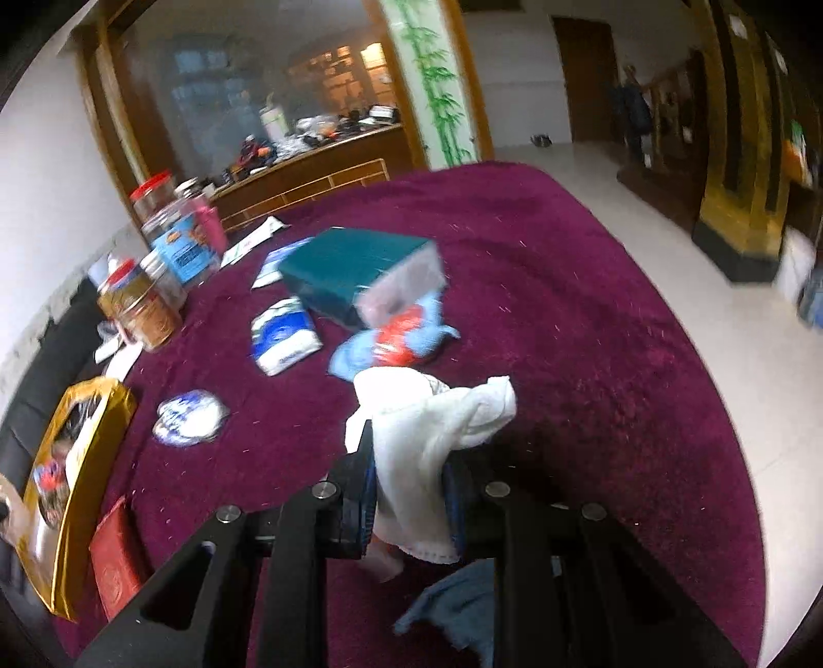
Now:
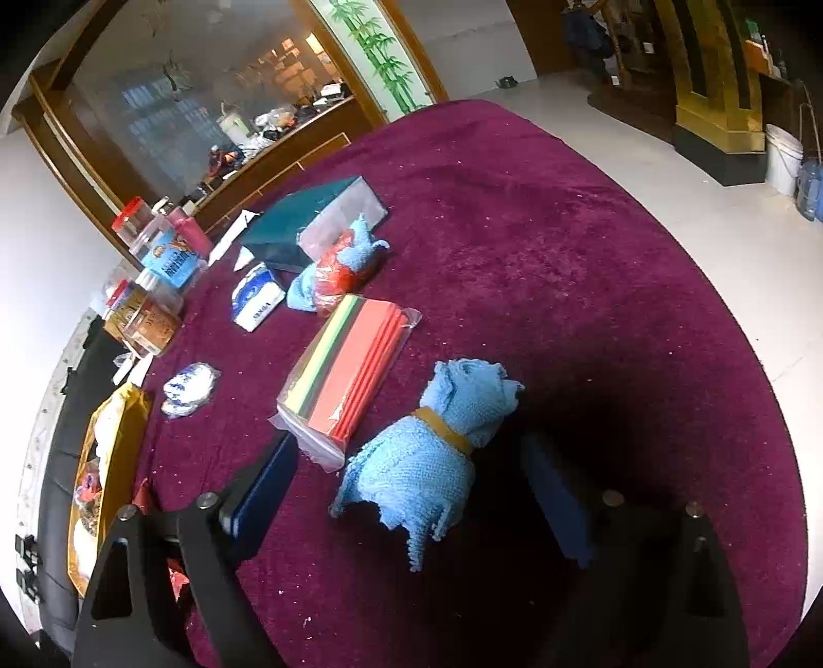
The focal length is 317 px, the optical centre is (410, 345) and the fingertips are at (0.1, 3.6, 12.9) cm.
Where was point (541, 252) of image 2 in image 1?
[609, 385]
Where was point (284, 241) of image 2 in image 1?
[335, 292]
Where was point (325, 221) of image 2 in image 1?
[388, 285]
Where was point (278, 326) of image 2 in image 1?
[307, 384]
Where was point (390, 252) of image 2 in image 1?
[453, 340]
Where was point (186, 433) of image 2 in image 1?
[180, 467]
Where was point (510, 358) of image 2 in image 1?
[575, 494]
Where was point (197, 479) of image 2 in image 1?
[191, 527]
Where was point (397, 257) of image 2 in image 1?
[459, 347]
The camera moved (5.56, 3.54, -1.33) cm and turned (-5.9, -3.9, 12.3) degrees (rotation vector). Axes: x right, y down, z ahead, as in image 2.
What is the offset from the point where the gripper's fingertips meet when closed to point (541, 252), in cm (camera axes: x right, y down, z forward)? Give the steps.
In image 1: (609, 385)
Lens distortion: too large to triangulate
Estimated depth ≈ 17.0 cm
Right of the camera ≈ 7.7 cm
Down from the camera ≈ -5.5 cm
From the fingertips = (right, down, depth) - fingertips = (7.7, -5.5, 17.0) - (0.1, 3.6, 12.9) = (7.6, -9.1, 4.1) cm
Between the fingers? no
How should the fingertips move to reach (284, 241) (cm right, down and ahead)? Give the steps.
In image 1: (335, 292)
Lens distortion: too large to triangulate
Estimated depth ≈ 23.5 cm
Right of the camera ≈ -10.4 cm
Down from the camera ≈ -8.5 cm
From the fingertips = (right, down, depth) - fingertips = (-10.4, -8.5, 23.5) - (0.1, 3.6, 12.9) = (-10.5, -12.1, 10.6) cm
Between the fingers? no
